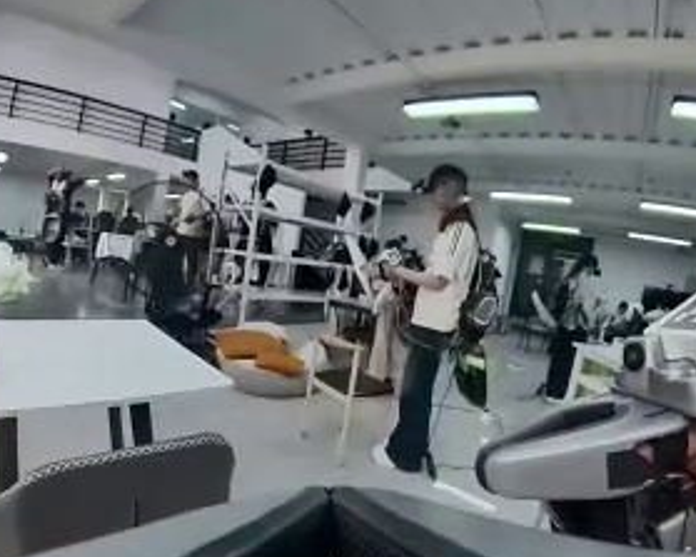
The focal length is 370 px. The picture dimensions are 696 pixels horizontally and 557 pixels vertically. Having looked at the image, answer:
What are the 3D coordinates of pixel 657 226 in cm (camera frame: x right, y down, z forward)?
(411.8, -74.6, 429.6)

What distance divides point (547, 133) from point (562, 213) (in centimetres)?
135.5

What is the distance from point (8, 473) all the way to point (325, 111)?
4.367m

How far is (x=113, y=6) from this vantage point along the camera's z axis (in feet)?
7.288

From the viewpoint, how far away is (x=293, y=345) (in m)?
3.355

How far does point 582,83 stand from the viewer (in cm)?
273.0

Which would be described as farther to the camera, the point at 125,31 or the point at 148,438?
the point at 125,31

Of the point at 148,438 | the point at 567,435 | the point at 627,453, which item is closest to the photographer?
the point at 627,453

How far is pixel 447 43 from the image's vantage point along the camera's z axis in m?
2.679

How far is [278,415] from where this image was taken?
2.374m

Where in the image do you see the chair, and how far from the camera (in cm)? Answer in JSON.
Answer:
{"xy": [106, 490], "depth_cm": 37.7}

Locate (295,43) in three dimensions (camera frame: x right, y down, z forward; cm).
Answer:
(-42.3, -203.1, 296.5)

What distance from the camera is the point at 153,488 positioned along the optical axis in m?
0.430

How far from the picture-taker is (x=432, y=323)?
1851 millimetres

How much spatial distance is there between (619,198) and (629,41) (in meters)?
3.006

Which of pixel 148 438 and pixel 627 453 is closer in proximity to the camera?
pixel 627 453

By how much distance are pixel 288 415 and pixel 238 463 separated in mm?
684

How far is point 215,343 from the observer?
9.365ft
